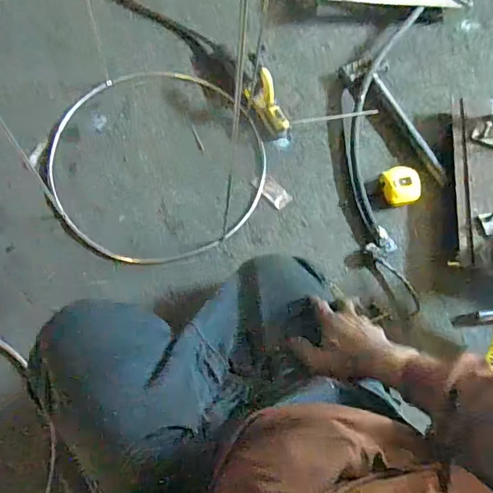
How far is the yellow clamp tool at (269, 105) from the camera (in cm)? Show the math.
Opposite edges: (259, 67), (284, 134)
Real size across the view ≈ 14.2 cm
Apparent size = √((284 − 259)² + (134 − 67)²) = 72 px
Focal length ≈ 460 px
Depth = focal length × real size ÷ apparent size = 460 × 14.2 ÷ 72 = 90.7 cm
